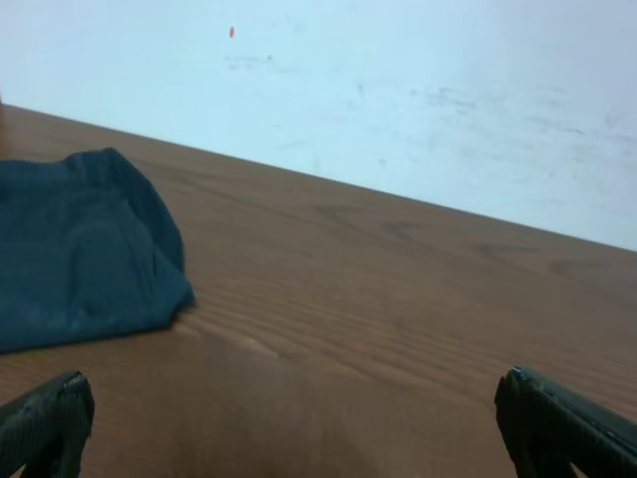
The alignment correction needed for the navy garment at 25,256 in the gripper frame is 20.1 cm to the left and 7.9 cm down.
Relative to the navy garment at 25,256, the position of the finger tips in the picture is lower.
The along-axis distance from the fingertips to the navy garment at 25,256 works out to 20.9 cm.
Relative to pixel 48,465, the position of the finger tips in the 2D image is higher.
